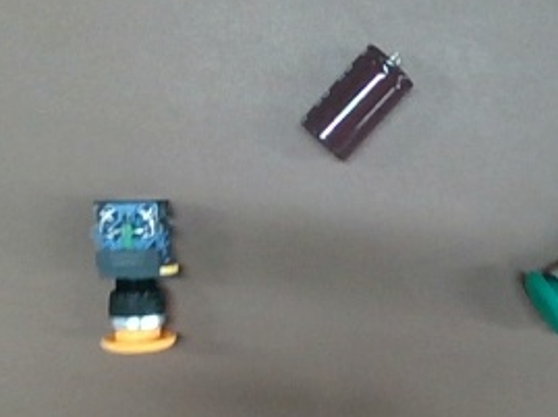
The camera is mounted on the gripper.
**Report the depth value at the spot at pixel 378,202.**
roughly 421 millimeters

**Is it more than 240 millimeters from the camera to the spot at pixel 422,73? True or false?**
true

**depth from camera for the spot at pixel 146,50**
roughly 423 millimeters

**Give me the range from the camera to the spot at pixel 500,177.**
roughly 415 millimeters

